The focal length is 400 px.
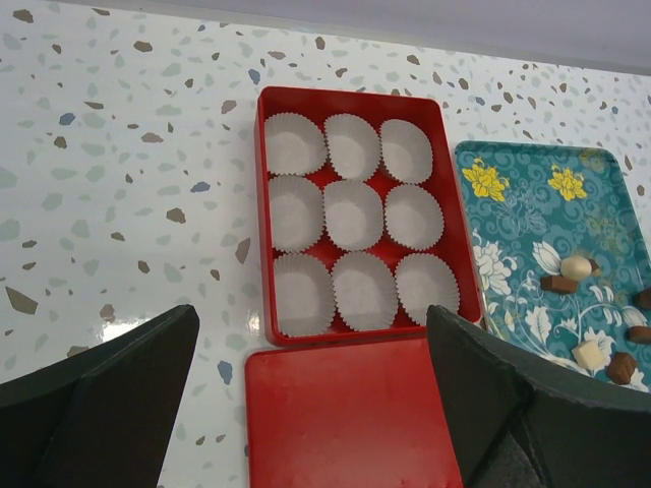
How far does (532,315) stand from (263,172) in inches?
13.56

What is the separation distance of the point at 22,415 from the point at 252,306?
0.324 meters

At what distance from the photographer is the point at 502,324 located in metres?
0.446

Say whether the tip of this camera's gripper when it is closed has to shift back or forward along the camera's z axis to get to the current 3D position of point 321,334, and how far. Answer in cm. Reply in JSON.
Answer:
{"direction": "forward", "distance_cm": 20.1}

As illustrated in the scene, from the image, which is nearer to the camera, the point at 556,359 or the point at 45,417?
the point at 45,417

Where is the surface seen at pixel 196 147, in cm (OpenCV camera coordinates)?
(-14.2, -10.5, 41.6)

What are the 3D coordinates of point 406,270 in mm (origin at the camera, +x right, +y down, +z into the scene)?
(78, 25, 417)

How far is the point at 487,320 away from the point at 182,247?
33.5cm

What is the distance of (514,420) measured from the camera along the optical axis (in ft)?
0.263

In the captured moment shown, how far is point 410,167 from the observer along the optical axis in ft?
1.486

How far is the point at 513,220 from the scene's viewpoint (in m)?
0.492

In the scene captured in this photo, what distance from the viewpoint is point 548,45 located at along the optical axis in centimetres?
60.0

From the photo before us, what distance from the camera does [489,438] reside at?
0.092 m

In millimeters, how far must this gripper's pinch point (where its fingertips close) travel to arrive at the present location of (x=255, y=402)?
250

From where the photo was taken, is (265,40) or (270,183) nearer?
(270,183)

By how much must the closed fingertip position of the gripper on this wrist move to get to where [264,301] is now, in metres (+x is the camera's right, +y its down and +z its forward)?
(-0.054, 0.026, 0.220)

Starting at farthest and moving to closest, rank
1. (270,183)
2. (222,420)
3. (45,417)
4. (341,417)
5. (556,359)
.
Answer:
(556,359) → (270,183) → (341,417) → (222,420) → (45,417)

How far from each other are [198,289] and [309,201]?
0.141 meters

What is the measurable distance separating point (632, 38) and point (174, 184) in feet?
2.302

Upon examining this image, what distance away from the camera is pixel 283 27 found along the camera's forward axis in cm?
49.1

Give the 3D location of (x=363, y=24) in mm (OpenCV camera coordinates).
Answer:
(42, -294, 521)

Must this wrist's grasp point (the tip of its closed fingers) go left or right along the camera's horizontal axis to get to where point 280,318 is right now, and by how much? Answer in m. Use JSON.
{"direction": "left", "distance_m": 0.042}

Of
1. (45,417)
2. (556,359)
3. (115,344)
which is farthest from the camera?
(556,359)

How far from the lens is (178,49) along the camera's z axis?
44.3cm

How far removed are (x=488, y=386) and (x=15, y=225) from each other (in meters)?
0.415

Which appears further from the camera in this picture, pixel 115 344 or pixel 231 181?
pixel 231 181

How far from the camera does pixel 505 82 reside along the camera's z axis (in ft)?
1.854
